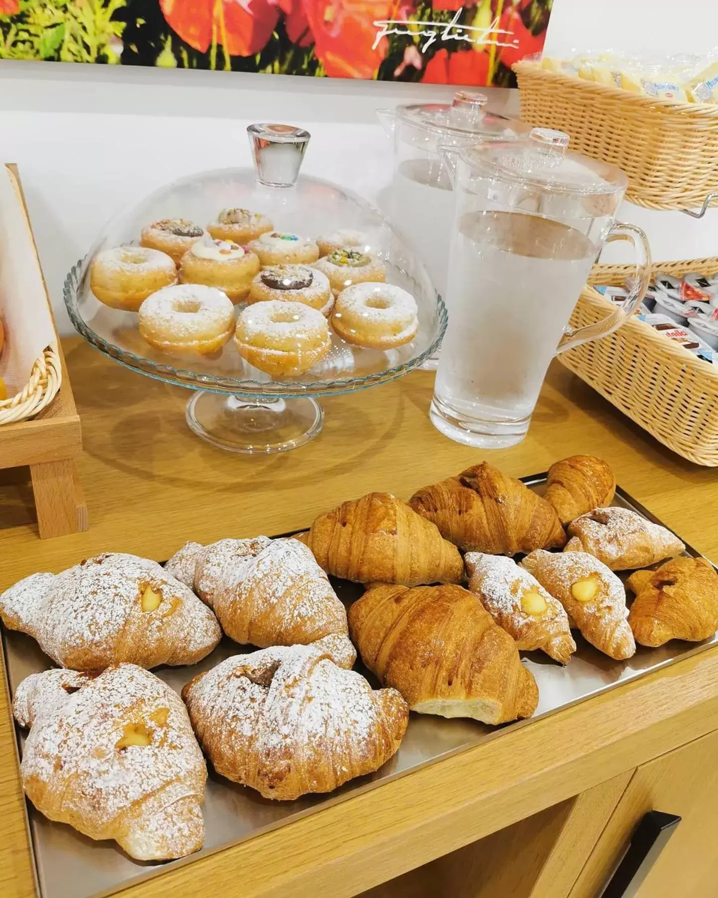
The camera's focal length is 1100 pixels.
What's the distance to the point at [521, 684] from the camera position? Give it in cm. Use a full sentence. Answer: Relative to the camera, the point at [521, 684] sits at a depth of 67.1 centimeters.
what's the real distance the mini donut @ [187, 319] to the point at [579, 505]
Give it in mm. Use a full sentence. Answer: The mini donut @ [187, 319] and the point at [579, 505] are 318 millimeters apart.
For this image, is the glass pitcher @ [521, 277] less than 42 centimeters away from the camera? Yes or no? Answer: No
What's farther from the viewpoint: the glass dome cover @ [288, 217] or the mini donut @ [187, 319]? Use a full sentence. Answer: In terms of distance to the camera, between the glass dome cover @ [288, 217] and the mini donut @ [187, 319] the larger belongs to the glass dome cover.
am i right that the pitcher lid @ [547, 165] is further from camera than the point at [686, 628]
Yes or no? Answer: Yes
